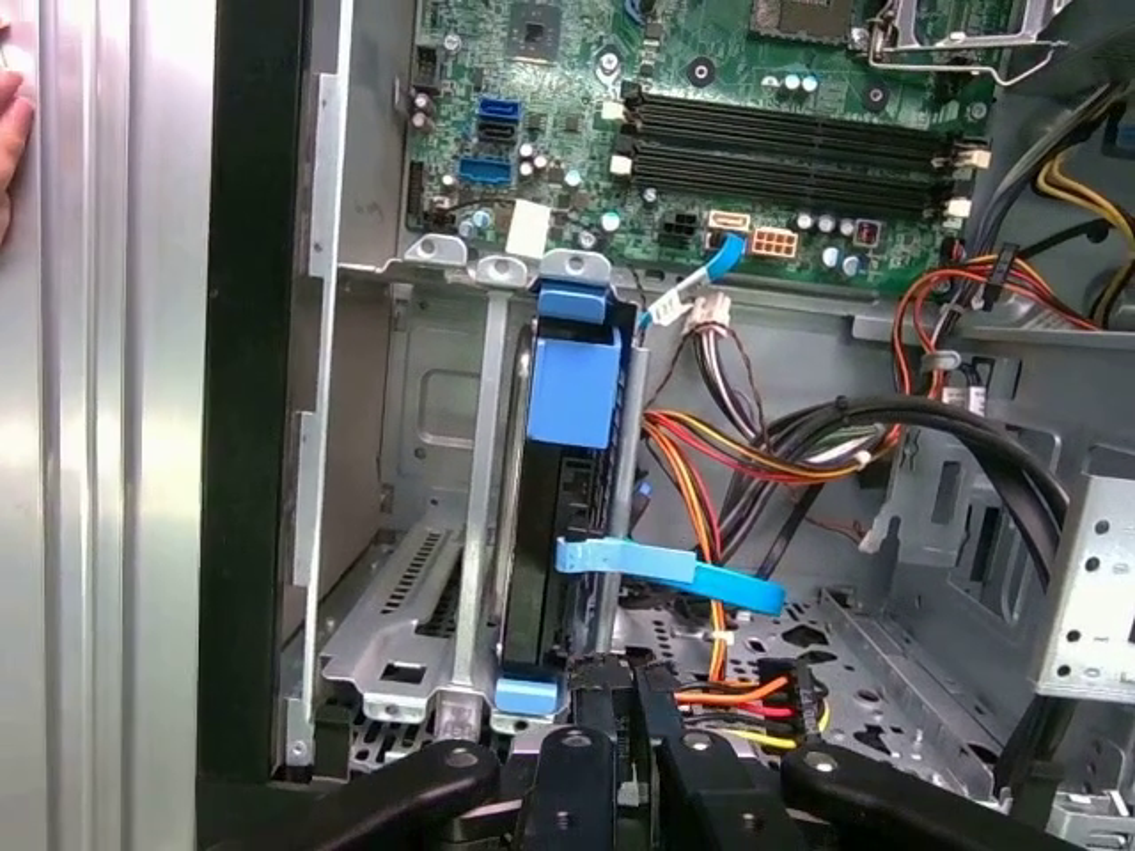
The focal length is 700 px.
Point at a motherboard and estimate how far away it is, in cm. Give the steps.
Position in the image: (660, 128)
Edge pixels: (409, 99), (986, 157)
Apparent span = √((986 - 409)² + (157 - 99)²) = 580 px
Physical span ≈ 23.9 cm
Distance from the camera = focal length · physical span / apparent span = 700 · 23.9 / 580 = 28.8 cm
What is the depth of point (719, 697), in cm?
17.1
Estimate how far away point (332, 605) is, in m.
0.256
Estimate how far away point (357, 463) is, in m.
0.289
